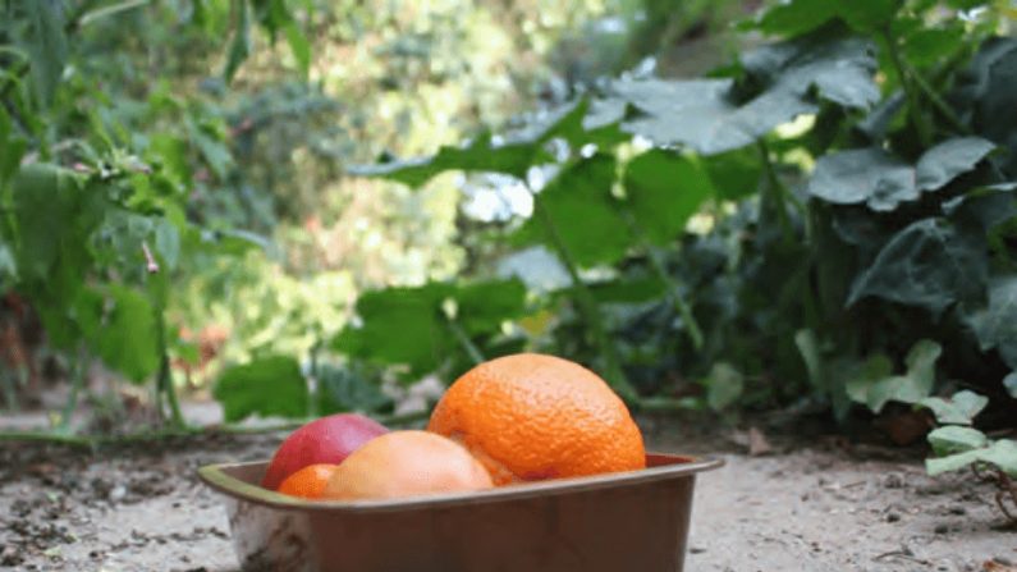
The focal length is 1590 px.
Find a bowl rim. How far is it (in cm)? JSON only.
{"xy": [466, 498], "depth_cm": 51.5}
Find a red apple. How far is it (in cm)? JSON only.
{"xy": [320, 444], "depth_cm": 62.4}
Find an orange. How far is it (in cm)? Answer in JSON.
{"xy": [540, 420], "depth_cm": 56.6}
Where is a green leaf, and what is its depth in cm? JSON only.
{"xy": [760, 113], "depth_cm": 93.7}
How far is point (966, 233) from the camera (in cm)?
89.0
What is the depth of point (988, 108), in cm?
96.0
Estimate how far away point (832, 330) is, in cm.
100.9
